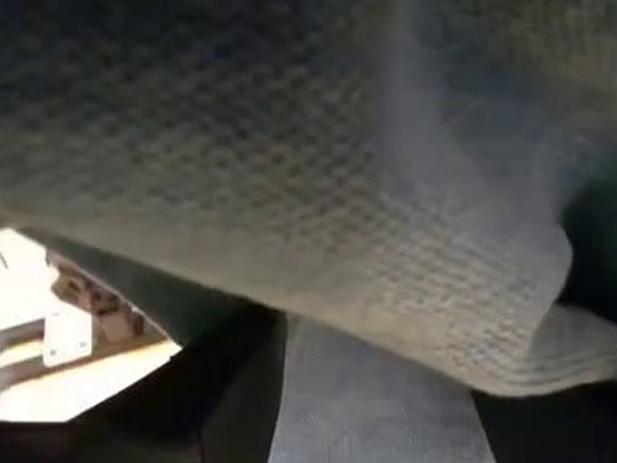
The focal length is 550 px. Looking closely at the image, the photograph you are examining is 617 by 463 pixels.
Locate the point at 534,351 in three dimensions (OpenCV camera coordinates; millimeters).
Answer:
(27, 14, 65)

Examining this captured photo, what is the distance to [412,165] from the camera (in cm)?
5.2

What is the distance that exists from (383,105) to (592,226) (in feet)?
0.12

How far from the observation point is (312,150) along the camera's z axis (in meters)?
0.05

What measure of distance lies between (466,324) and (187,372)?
3.5cm

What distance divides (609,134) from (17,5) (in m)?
0.06

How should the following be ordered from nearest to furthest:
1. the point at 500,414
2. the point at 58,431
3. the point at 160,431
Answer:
the point at 58,431 → the point at 160,431 → the point at 500,414

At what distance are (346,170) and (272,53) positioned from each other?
1.2cm

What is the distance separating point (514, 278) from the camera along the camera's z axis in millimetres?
60

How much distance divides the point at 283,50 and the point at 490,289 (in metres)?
0.03

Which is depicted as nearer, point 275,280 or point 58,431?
point 58,431

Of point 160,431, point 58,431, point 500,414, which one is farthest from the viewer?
point 500,414

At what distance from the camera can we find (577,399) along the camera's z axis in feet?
0.21

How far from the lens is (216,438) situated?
62 millimetres

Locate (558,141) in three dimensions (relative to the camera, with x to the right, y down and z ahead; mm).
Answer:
(29, -10, 62)

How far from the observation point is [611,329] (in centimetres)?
6.9

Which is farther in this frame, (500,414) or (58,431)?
(500,414)

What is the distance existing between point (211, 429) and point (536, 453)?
45 millimetres

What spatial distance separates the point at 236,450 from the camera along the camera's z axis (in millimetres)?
72

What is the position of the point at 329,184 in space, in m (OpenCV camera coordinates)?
(0.002, -0.004, 0.050)

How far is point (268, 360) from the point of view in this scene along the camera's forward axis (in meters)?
0.09

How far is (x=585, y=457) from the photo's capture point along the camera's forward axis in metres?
0.06

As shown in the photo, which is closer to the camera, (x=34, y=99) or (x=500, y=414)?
(x=34, y=99)
